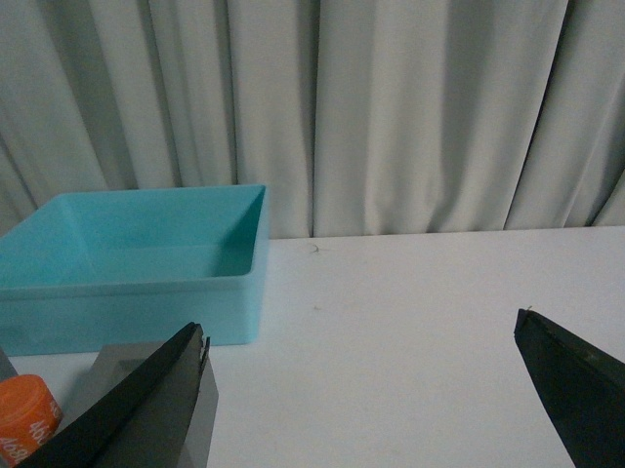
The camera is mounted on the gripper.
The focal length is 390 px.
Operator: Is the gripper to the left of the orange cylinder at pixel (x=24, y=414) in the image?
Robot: No.
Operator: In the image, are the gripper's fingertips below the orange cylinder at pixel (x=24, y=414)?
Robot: No.
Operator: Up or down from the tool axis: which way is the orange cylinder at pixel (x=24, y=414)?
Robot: Down.
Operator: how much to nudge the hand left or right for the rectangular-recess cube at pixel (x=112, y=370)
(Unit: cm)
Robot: Left 17.2 centimetres.
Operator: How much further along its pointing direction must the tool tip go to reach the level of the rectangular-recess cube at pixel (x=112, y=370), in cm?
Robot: 14.3 centimetres.
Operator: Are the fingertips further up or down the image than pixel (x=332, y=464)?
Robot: Up.
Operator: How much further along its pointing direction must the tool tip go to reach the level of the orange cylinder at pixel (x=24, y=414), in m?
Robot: 0.104 metres.
